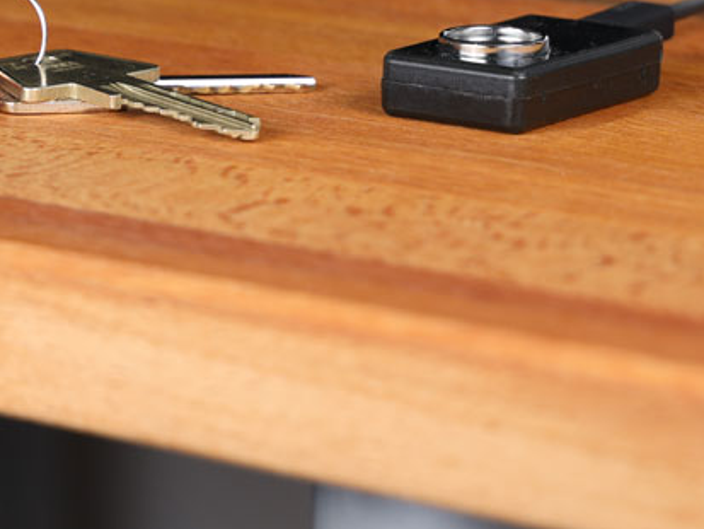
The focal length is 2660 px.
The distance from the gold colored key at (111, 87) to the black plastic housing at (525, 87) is 7.1 cm.
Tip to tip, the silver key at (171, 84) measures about 5.5 cm.
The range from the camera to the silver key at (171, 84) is 46.5 cm.
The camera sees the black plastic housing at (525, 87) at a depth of 44.5 cm.
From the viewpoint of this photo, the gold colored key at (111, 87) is 45.8 cm away.
